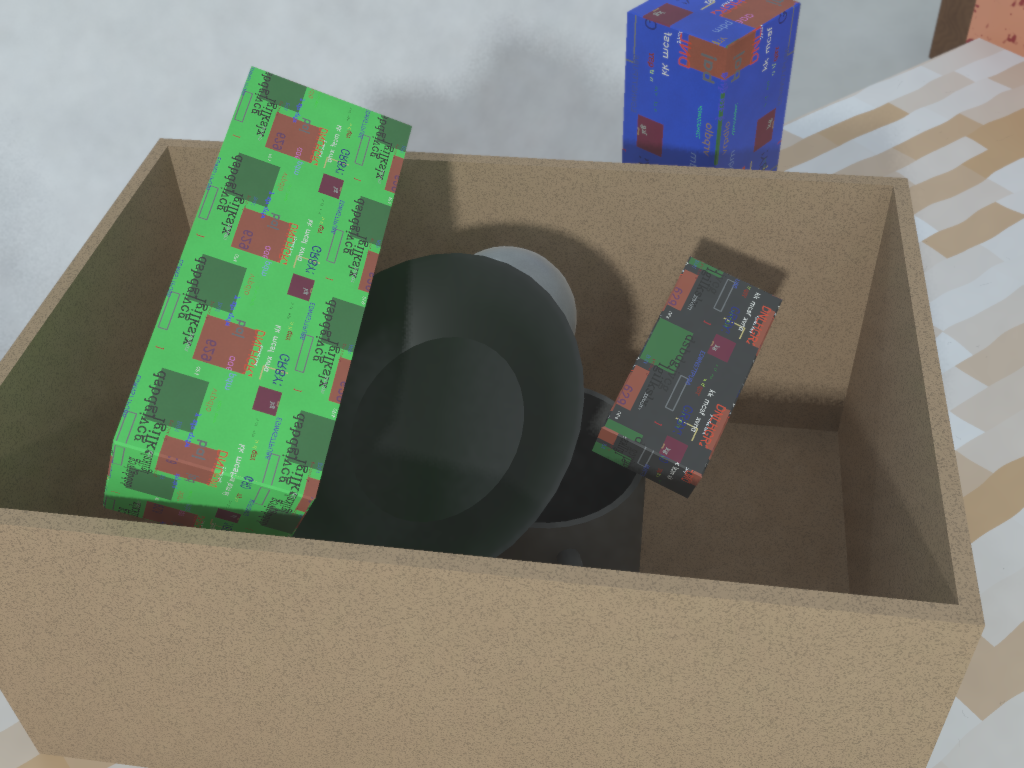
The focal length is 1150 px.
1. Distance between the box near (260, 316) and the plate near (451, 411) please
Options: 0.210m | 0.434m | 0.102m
0.102m
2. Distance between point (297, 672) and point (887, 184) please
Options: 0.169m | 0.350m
0.350m
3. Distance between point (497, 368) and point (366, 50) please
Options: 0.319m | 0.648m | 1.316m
0.648m
